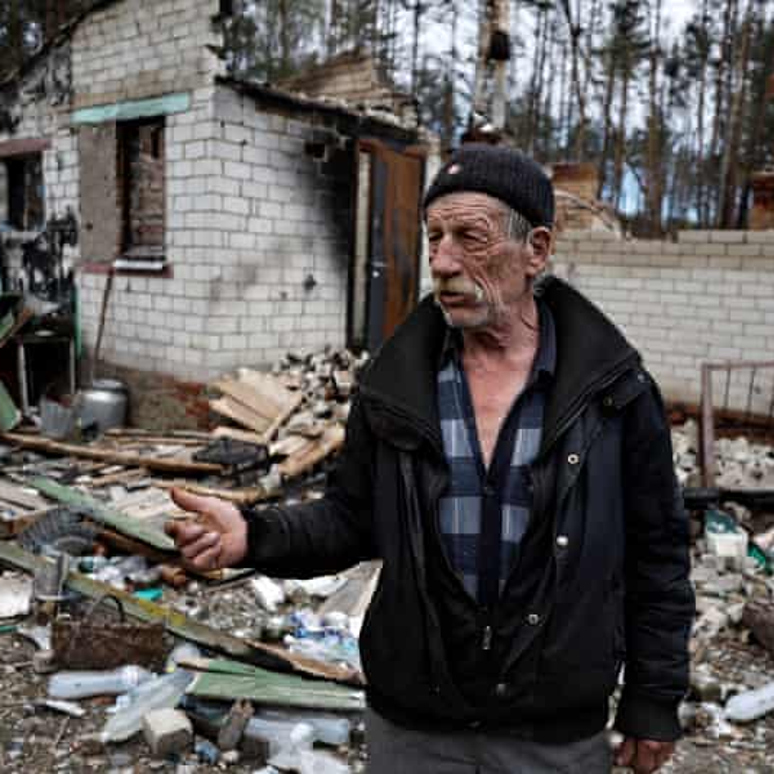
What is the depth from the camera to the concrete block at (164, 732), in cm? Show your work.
Edge pixels: (141, 731), (193, 731)
Actual size across the view ≈ 22.3 cm
Size in the image = 193 - 141 = 52 px
Focal length ≈ 700 px
Distance from the camera = focal length × actual size / size in the image = 700 × 22.3 / 52 = 300.2 cm
